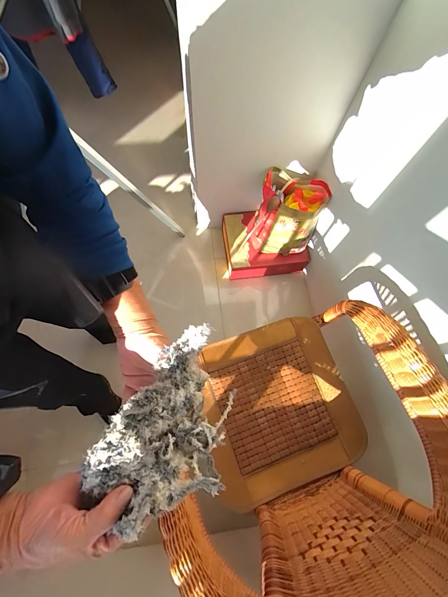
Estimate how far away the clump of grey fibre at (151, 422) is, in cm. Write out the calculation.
Edges: (211, 330), (81, 500)
True size ≈ 25.3 cm
Size in the image = √((211 - 81)² + (500 - 330)²) = 214 px
Focal length ≈ 280 px
Depth = focal length · true size / size in the image = 280 · 25.3 / 214 = 33.1 cm
